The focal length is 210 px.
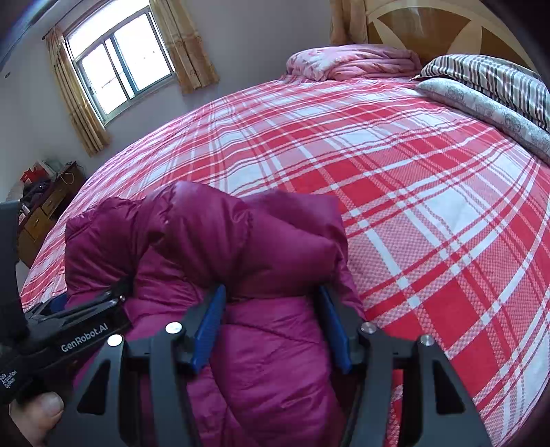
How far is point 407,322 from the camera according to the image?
10.0 centimetres

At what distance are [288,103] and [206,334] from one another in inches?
21.68

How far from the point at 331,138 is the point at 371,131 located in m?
0.06

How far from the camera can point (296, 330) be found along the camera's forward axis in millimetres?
94

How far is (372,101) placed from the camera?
339 mm

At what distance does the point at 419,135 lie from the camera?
22.3 cm

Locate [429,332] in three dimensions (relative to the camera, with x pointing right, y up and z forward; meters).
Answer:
(0.098, -0.059, 0.089)

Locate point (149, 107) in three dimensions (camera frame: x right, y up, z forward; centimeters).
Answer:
(-113.9, 122.0, 152.3)

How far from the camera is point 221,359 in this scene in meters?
0.09

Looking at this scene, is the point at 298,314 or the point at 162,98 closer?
the point at 298,314

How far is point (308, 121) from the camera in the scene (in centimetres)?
34.0

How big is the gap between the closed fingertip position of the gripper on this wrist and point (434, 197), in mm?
172

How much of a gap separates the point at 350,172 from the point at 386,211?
0.07m

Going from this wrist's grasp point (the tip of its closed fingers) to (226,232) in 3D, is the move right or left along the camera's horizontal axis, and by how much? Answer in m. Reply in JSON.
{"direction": "left", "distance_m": 0.024}

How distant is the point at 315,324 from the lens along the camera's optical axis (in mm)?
98

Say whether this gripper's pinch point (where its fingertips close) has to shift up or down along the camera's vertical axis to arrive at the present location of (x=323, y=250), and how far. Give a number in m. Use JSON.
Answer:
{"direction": "up", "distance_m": 0.028}

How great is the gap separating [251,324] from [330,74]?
0.78m

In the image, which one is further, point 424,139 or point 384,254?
point 424,139

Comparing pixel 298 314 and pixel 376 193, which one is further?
pixel 376 193

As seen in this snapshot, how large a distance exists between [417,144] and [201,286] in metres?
0.30

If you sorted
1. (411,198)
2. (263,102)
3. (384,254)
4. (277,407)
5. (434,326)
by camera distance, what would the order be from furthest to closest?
(263,102), (411,198), (384,254), (434,326), (277,407)

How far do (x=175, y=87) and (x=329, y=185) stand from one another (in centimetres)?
204.4

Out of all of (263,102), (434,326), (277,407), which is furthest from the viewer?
(263,102)

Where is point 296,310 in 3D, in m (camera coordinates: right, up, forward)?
(0.015, -0.039, 0.103)

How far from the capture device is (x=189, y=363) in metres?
0.06

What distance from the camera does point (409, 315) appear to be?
10.2cm

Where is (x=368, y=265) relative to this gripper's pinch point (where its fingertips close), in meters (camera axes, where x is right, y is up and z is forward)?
(0.069, 0.015, 0.006)
